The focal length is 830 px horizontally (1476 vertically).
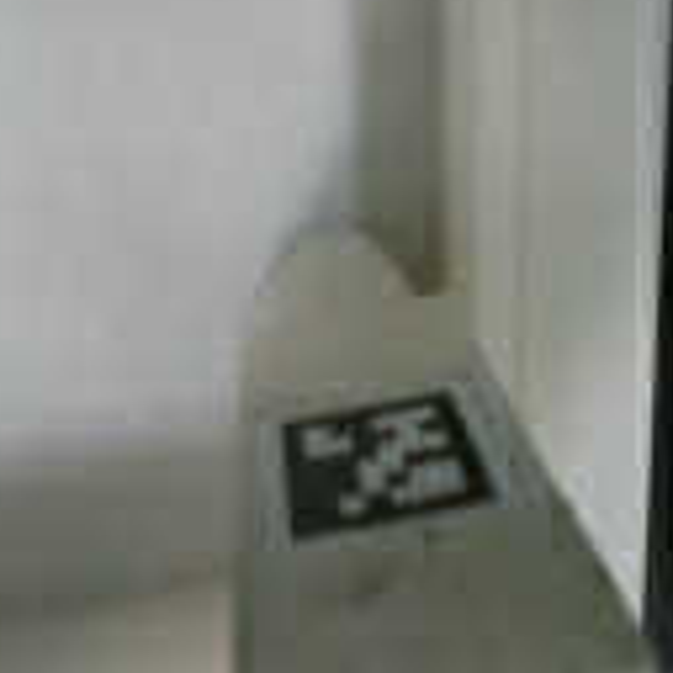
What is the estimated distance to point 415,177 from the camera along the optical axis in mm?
147

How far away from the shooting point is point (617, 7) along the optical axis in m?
0.12

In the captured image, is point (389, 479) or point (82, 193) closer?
point (389, 479)

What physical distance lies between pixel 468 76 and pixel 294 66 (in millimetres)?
33

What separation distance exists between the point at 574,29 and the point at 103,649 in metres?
0.09

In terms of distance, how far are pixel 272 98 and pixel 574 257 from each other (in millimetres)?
52

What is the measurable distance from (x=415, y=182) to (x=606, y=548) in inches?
1.87

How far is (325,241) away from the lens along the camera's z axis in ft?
0.47

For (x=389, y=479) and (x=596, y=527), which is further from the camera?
(x=596, y=527)

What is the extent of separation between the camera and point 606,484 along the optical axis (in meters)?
0.13

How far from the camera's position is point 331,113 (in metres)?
0.14

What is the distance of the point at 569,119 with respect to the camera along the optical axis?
0.12m

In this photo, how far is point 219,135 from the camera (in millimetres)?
143

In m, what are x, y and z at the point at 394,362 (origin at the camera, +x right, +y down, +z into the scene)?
(0.008, 0.002, 0.108)

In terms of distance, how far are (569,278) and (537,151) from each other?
0.47 inches

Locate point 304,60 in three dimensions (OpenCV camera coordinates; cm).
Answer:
(-0.5, -2.6, 14.2)

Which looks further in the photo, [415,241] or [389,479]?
[415,241]

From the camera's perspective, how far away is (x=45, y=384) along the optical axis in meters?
0.15

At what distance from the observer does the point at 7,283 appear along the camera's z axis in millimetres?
143

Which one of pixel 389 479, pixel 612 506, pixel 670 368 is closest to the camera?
pixel 389 479

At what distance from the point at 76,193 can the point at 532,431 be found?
0.08 meters

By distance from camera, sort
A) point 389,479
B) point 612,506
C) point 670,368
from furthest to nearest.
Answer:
1. point 670,368
2. point 612,506
3. point 389,479

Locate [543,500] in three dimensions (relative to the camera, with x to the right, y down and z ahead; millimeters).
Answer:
(20, 9, 80)
